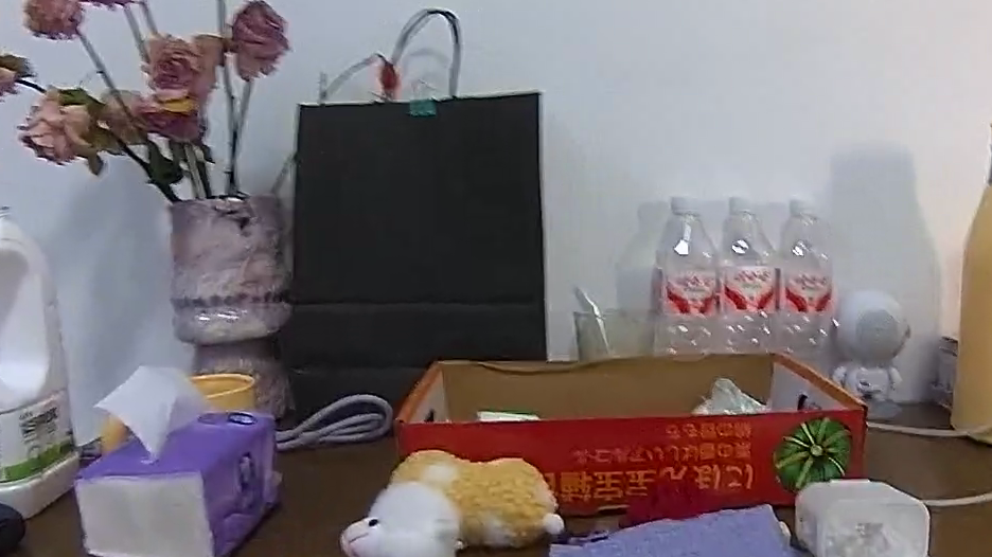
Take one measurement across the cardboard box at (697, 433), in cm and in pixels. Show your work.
Physical span: about 32.7 cm
Opposite edges: (398, 440), (865, 430)
Span in pixels = sqrt((865 - 398)^2 + (440 - 430)^2) = 467 px
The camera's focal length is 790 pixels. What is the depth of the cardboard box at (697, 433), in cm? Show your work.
Depth = focal length * physical span / span in pixels = 790 * 32.7 / 467 = 55.3 cm
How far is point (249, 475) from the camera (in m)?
0.51
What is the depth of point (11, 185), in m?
0.84
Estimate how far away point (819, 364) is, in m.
0.83
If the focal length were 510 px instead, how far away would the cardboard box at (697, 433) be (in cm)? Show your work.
Depth = focal length * physical span / span in pixels = 510 * 32.7 / 467 = 35.7 cm
